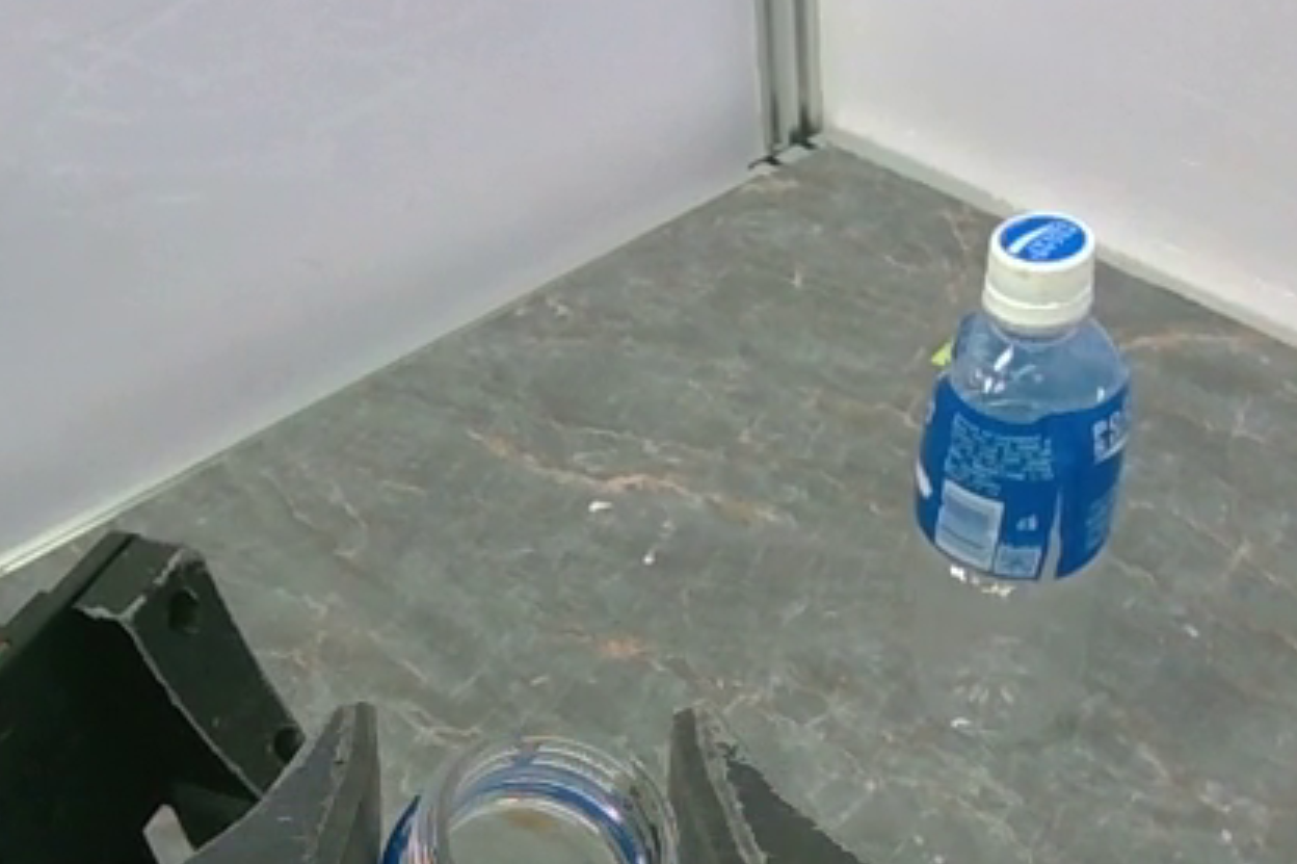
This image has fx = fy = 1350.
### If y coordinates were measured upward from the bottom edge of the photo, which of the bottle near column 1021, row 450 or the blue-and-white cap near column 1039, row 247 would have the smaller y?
The bottle

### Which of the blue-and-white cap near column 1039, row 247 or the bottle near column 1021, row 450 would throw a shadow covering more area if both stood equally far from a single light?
The bottle

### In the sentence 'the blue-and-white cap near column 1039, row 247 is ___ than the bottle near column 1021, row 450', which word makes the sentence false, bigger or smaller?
Bigger

